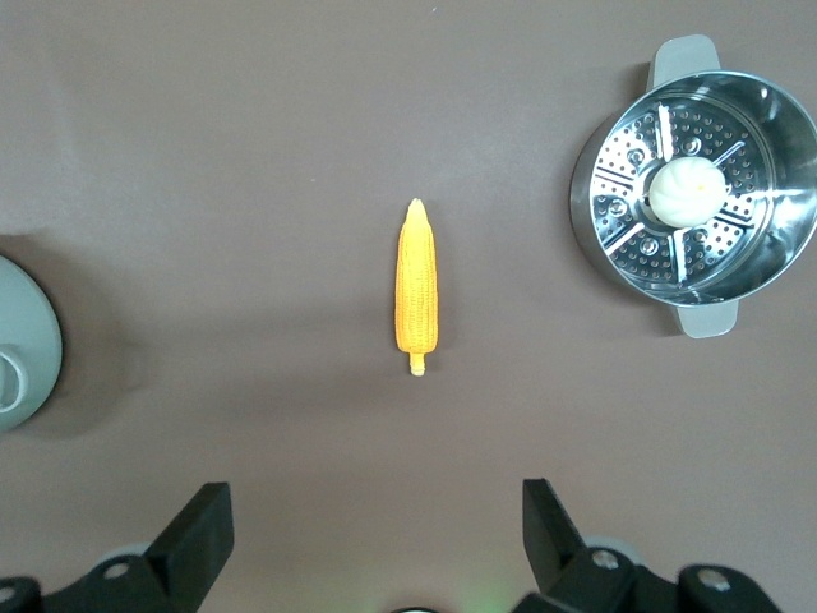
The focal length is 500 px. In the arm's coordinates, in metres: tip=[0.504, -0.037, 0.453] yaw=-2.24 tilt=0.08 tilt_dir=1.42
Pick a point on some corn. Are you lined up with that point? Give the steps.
Corn: pixel (415, 287)
Going straight down, the gripper lands at: (422, 306)
Gap right in the image ≈ -0.008 m
Gap up in the image ≈ 0.021 m
Image right, in the arm's axes = (cos(yaw), sin(yaw)) = (cos(-2.24), sin(-2.24)) = (-0.620, -0.784)
Image up, in the arm's axes = (-sin(yaw), cos(yaw)) = (0.784, -0.620)
Move = gap right · image right + gap up · image up = -0.008 · (-0.620, -0.784) + 0.021 · (0.784, -0.620) = (0.021, -0.007) m
New position = tip + move = (0.504, -0.037) + (0.021, -0.007) = (0.525, -0.044) m
Length of the move = √(0.021² + (-0.007)²) = 0.022 m
Lined up (within 0.02 m)? 0.022 ≥ 0.02, so no
